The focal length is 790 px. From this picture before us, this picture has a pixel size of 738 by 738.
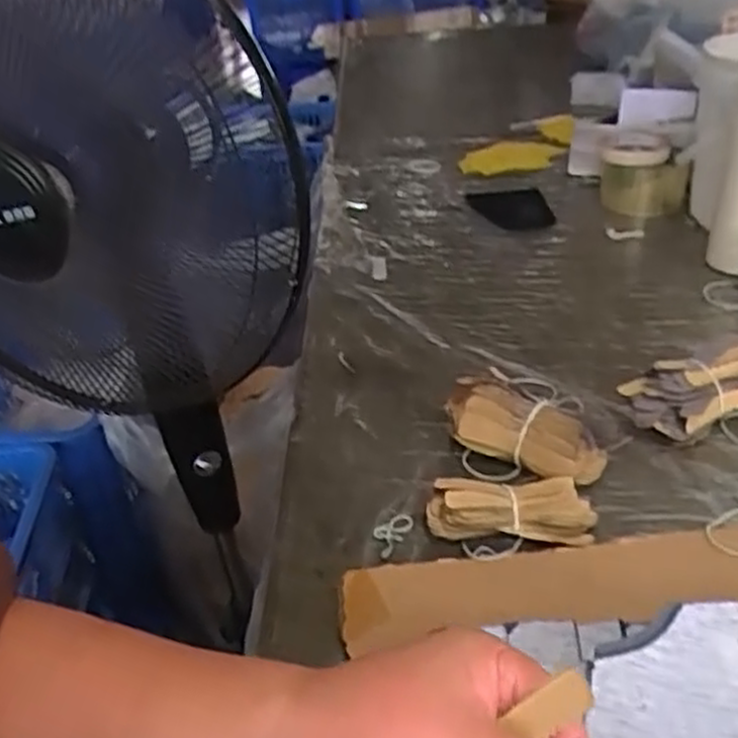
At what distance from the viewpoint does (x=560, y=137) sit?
1.236 meters

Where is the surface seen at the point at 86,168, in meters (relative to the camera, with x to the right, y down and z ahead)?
(-0.201, -0.143, 0.562)

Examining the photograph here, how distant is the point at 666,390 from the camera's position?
0.596 metres

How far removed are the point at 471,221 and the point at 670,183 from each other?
0.798ft

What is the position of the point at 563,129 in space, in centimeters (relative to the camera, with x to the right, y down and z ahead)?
(30.6, -37.6, 124.2)

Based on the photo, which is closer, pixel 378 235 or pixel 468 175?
pixel 378 235

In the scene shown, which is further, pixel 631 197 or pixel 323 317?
pixel 631 197

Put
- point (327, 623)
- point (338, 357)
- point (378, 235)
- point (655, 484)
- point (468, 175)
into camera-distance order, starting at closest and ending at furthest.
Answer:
1. point (327, 623)
2. point (655, 484)
3. point (338, 357)
4. point (378, 235)
5. point (468, 175)

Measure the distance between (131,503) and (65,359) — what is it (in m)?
0.416

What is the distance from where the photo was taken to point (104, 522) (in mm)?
1075

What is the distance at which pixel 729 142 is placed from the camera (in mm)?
845

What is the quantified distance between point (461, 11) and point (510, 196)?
1.461m

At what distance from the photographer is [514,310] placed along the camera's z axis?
0.805 metres

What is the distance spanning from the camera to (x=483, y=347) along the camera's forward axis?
29.15 inches

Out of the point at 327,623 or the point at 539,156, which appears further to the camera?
the point at 539,156

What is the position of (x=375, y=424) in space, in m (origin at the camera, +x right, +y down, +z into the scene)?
(0.005, 0.045, 0.643)

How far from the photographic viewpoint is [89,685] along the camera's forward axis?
35.1 centimetres

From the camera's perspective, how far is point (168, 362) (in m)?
0.687

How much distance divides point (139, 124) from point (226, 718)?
1.404ft

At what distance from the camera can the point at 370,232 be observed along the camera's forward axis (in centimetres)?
98.0

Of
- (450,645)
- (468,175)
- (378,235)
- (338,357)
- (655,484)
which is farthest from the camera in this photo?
(468,175)

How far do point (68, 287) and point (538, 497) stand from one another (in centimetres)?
40.8

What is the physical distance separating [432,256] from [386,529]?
45.0 centimetres
